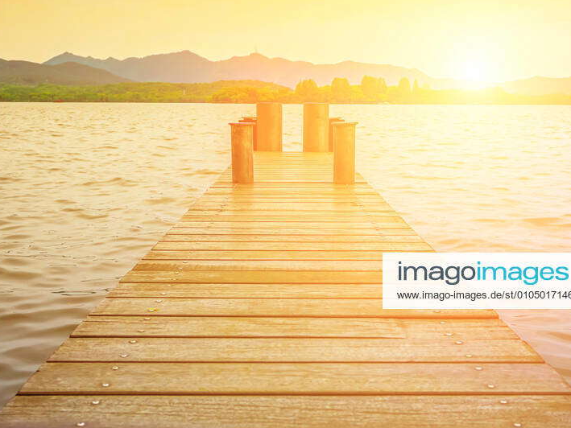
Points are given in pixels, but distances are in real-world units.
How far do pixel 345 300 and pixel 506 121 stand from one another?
6676 centimetres

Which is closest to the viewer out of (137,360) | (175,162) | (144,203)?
(137,360)

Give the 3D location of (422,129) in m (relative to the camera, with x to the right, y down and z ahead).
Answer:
(11.43, -7.02, 45.81)

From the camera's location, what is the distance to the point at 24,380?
161 inches

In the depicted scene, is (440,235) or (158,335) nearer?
(158,335)

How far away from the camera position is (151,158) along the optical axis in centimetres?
2024

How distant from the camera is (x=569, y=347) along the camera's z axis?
15.4 feet

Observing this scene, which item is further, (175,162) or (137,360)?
(175,162)

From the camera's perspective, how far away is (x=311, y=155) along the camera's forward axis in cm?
1281

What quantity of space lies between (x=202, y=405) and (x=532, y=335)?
12.0ft

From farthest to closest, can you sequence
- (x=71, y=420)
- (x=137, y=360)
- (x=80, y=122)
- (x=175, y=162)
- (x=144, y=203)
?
(x=80, y=122)
(x=175, y=162)
(x=144, y=203)
(x=137, y=360)
(x=71, y=420)

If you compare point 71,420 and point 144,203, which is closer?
point 71,420

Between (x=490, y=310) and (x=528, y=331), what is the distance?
187cm

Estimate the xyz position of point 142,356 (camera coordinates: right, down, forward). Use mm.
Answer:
(-720, 718, 2833)

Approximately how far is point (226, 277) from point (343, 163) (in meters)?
4.85

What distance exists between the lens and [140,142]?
2780 cm

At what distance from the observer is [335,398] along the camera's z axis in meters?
2.44

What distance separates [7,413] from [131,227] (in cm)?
711

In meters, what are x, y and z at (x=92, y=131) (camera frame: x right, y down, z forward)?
(-12.82, -5.49, 37.13)

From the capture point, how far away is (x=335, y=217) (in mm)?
6371

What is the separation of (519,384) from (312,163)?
8985 millimetres

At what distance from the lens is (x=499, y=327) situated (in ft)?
10.7

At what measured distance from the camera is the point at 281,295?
149 inches
